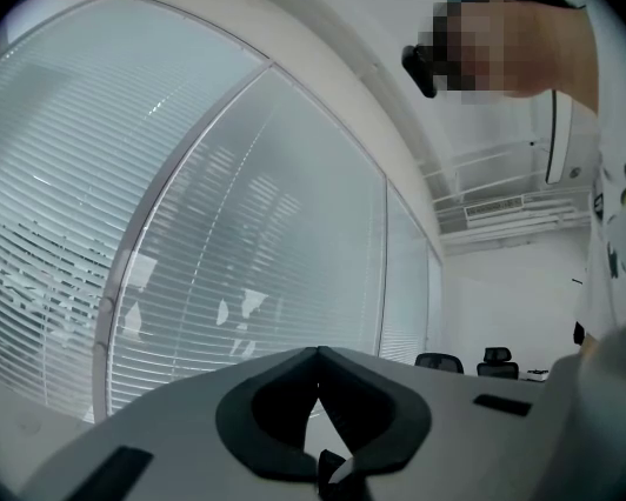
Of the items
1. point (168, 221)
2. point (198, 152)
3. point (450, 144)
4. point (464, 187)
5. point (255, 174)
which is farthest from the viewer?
point (464, 187)

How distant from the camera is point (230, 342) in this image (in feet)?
1.398

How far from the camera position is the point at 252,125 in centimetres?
60.4

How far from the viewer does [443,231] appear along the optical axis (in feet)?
9.373

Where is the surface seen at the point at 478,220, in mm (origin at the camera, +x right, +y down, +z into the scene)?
(2485, -512, 2085)

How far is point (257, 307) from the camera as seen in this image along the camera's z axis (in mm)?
504

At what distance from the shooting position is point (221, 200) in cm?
49.1

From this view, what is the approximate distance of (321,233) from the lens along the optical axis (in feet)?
2.444

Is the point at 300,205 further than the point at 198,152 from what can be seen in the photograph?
Yes

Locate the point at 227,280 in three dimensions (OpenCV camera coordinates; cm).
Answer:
(-23.8, 8.1, 46.3)

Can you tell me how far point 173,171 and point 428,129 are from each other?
260.6 cm

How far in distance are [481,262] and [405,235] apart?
2347 millimetres

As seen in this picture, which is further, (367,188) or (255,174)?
(367,188)

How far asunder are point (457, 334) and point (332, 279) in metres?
2.825

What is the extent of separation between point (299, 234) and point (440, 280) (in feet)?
8.827

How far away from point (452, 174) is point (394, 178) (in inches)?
61.46

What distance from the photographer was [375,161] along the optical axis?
4.191 ft

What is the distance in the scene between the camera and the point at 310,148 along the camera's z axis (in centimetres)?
79.9

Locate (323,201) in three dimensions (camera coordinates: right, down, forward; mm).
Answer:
(44, -220, 788)

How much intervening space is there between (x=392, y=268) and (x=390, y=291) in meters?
0.162

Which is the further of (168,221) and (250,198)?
(250,198)

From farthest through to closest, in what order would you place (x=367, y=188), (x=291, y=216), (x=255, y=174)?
(x=367, y=188) > (x=291, y=216) > (x=255, y=174)

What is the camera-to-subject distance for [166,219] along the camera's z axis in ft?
1.247
